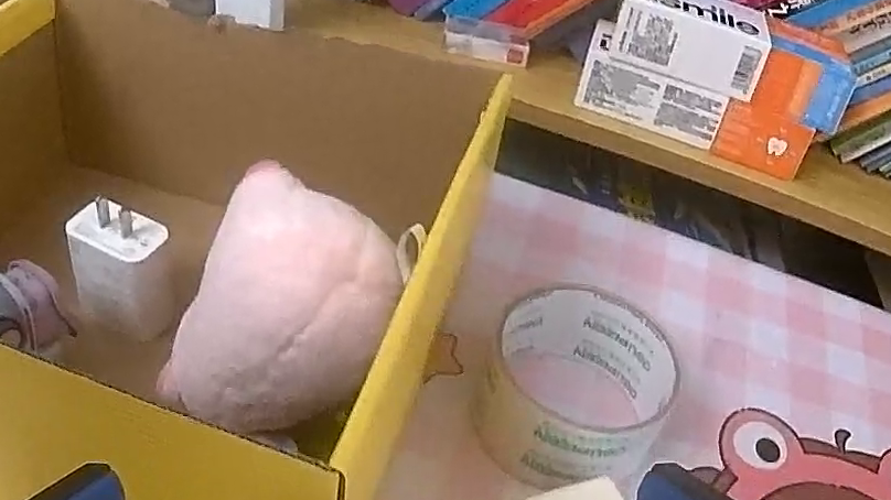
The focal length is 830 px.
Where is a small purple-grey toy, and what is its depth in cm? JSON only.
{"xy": [8, 303], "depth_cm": 28.9}
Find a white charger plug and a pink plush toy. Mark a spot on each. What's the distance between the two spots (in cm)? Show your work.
White charger plug: at (117, 265), depth ≈ 32.9 cm
Pink plush toy: at (281, 315), depth ≈ 26.6 cm
Offset across the image ≈ 7.8 cm
Depth offset = 32.9 − 26.6 = 6.3 cm
Total distance = √(offset across the image² + depth offset²) = √(7.8² + 6.3²) = 10.0 cm
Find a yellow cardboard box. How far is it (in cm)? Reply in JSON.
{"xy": [50, 433], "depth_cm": 22.3}
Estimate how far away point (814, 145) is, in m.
0.493
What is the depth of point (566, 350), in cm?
38.3
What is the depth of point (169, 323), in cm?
37.0
